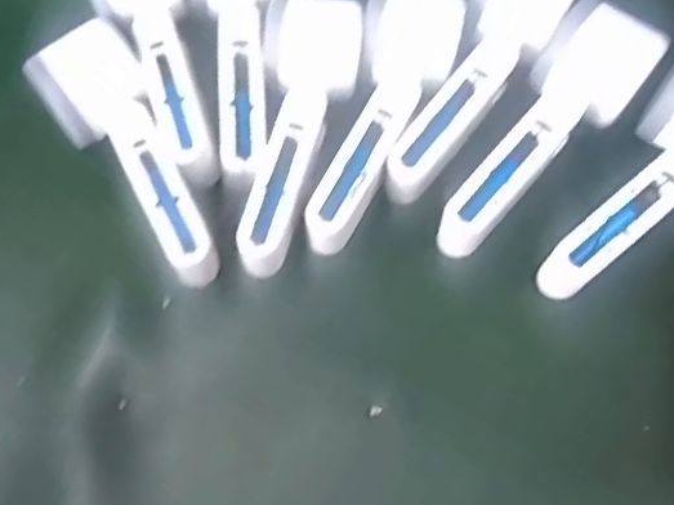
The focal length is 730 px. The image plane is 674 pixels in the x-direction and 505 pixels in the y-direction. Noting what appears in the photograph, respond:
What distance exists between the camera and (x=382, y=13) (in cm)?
42.2

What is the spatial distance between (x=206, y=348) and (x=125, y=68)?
163 millimetres

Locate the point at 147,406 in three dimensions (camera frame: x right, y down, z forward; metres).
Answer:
(-0.099, 0.081, 0.377)

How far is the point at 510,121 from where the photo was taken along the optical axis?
0.440 metres

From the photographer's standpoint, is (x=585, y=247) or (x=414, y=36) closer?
(x=585, y=247)

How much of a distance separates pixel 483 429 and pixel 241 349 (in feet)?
0.449

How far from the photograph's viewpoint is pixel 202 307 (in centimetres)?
39.3

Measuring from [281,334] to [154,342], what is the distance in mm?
69

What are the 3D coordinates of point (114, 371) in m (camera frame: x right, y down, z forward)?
(-0.119, 0.064, 0.382)

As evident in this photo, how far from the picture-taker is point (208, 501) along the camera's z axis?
1.235ft

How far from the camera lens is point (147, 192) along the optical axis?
14.87 inches

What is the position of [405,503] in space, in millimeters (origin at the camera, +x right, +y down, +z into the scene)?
(36, 134, 394)

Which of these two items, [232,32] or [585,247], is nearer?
[585,247]

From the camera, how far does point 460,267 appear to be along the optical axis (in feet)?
1.378

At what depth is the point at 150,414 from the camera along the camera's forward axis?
0.377 m

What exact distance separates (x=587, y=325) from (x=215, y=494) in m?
0.220

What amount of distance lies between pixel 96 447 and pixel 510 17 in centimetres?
33.0

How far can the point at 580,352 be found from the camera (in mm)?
408

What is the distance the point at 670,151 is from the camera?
42.0 centimetres

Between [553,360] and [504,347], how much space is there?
2.6 cm

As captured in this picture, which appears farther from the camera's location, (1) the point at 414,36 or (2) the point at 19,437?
(1) the point at 414,36
